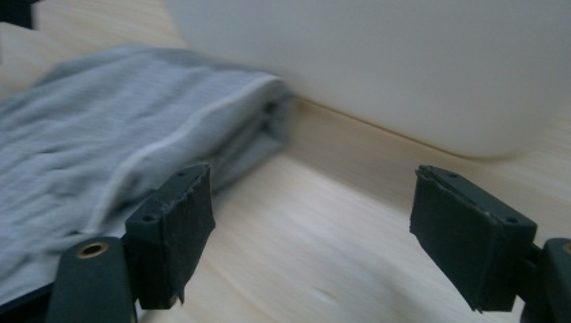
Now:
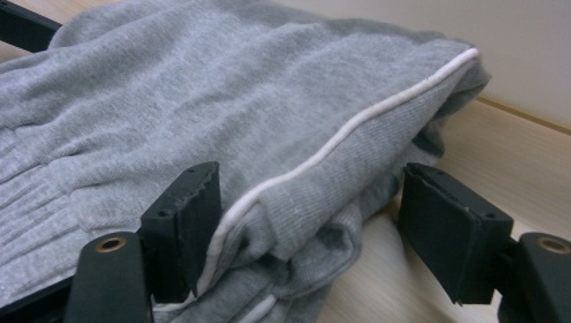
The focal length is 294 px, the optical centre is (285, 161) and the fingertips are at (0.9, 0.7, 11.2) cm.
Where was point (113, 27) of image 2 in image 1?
[81, 71]
